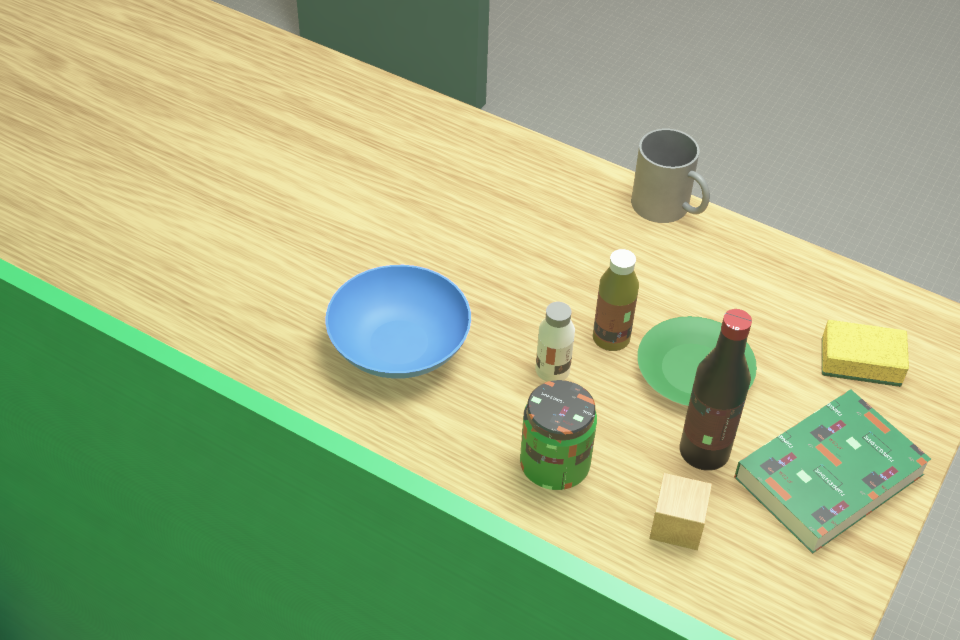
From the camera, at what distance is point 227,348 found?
1.659m

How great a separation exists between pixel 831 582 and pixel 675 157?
64.5 cm

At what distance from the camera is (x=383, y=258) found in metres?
1.769

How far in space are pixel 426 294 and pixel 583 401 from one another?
0.310 metres

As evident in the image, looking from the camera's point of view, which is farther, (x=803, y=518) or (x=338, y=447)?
(x=803, y=518)

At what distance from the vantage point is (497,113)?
11.185ft

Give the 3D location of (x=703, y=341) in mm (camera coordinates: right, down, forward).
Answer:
(281, 27, 1677)

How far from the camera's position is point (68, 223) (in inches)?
70.82

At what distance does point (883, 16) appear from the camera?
12.239 feet

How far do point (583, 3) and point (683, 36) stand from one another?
0.993ft

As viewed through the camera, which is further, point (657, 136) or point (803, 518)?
point (657, 136)

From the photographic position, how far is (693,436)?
4.991ft

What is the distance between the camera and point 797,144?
3.357 meters

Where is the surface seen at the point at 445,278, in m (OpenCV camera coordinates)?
(-0.043, -0.052, 1.678)

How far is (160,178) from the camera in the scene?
1.863 m

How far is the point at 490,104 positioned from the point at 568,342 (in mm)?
1937

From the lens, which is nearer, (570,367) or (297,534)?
(297,534)
